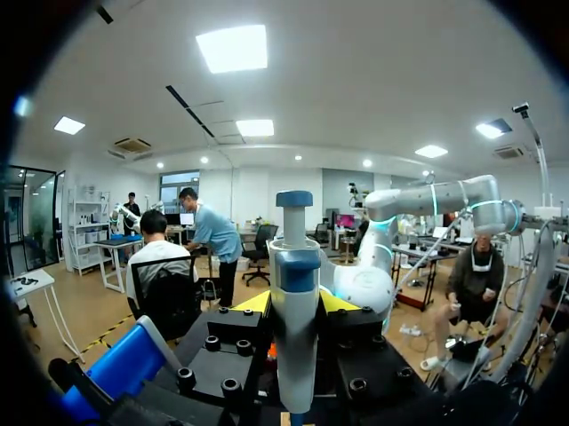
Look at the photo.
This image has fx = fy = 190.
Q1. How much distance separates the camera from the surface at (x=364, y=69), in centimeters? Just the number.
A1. 135.5

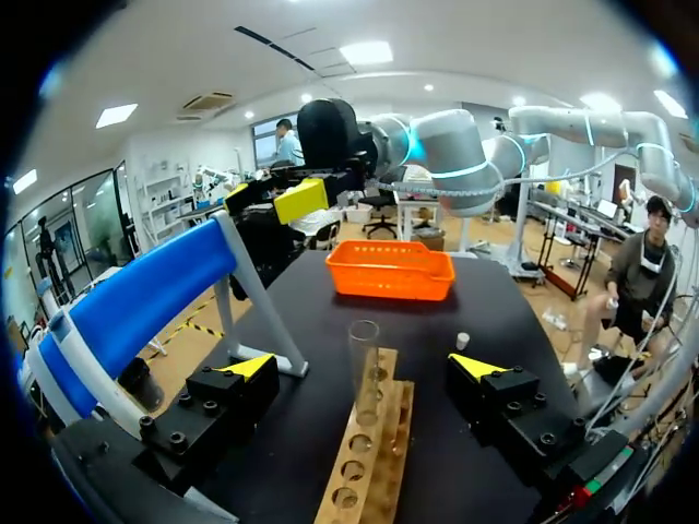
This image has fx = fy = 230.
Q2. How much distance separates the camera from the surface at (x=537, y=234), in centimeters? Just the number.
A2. 322.9

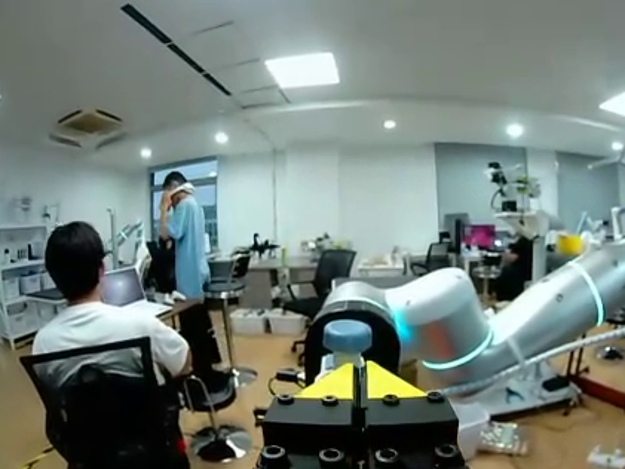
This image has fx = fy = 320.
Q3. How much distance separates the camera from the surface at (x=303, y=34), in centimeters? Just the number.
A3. 206.3

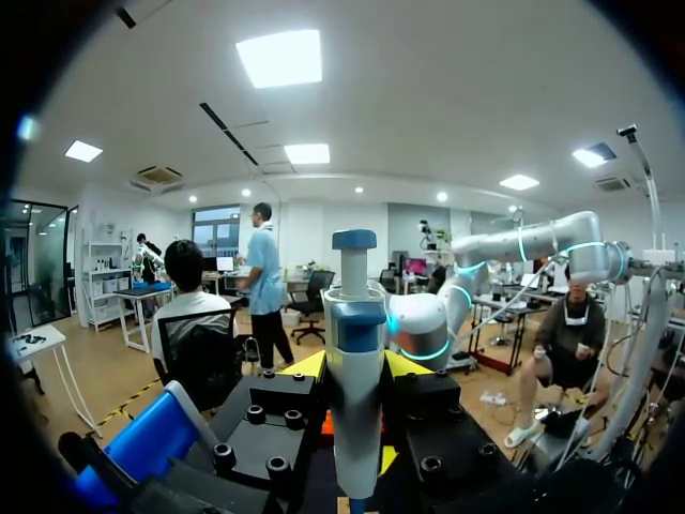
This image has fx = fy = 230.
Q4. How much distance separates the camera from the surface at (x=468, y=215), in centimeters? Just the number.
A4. 564.6

